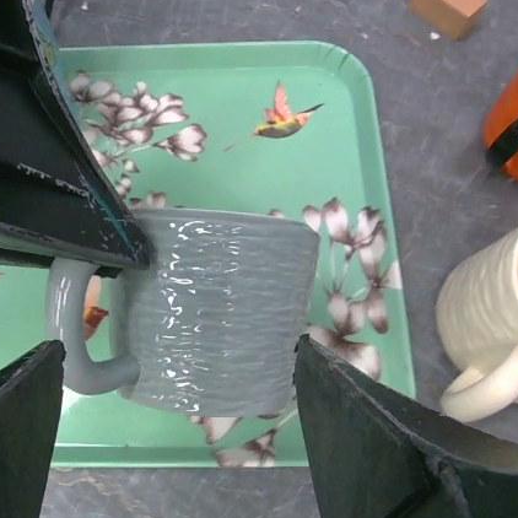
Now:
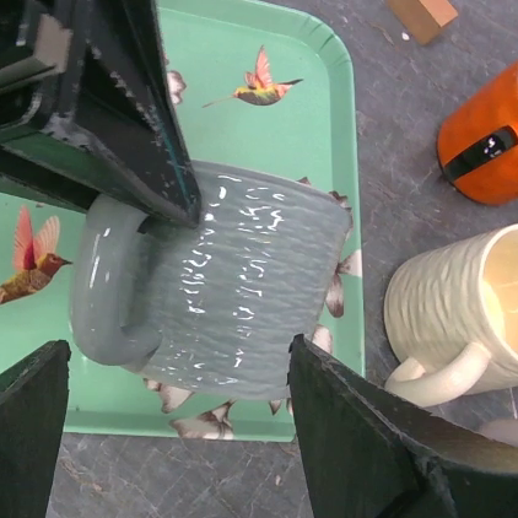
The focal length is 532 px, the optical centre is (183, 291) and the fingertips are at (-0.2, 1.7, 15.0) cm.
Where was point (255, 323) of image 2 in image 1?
[218, 346]
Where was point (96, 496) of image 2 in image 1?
out of view
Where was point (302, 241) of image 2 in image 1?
[250, 266]
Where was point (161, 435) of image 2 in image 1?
[205, 465]
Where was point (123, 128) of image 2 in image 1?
[51, 201]
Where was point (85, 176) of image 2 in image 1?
[17, 246]
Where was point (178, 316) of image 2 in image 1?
[150, 346]
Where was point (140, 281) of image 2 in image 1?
[121, 319]
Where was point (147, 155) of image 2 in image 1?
[82, 217]
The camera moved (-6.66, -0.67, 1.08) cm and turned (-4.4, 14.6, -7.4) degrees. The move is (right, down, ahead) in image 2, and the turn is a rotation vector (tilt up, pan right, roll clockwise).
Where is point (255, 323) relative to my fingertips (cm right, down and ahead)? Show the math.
Match in image 1: (218, 346)
Lens distortion: small
Corrected for the turn = (218, 346) rotated by (4.4, -14.6, 7.4) degrees = (77, 301)
Disparity in x = 77 - 255 = -178 px
Pixels from centre = 77 - 183 = -106 px
Depth = (focal length · move right - pixels from centre · move ahead) / disparity = (532 · (-6.66) - (-106) · 1.08) / (-178) = (-3543.12 - (-114.48)) / (-178) = -3428.64 / (-178) = 19.3 cm
Right of the camera = (x - centre x) · depth / focal length = (255 - 183) · 19.3 / 532 = 2.6 cm
Down from the camera = (y - centre y) · depth / focal length = (323 - 291) · 19.3 / 532 = 1.2 cm
From the fingertips = (right, down, depth) - fingertips = (2.6, 1.2, 19.3) - (-0.2, 1.7, 15.0) = (2.8, -0.5, 4.3) cm
Between the fingers? no
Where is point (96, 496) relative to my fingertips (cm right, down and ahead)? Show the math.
Match in image 1: out of view, so can't triangulate
Depth ≈ 29.5 cm
Right of the camera = (x - centre x) · depth / focal length = (96 - 183) · 29.5 / 532 = -4.8 cm
Down from the camera = (y - centre y) · depth / focal length = (496 - 291) · 29.5 / 532 = 11.4 cm
From the fingertips = (right, down, depth) - fingertips = (-4.8, 11.4, 29.5) - (-0.2, 1.7, 15.0) = (-4.6, 9.7, 14.5) cm
Between the fingers? no
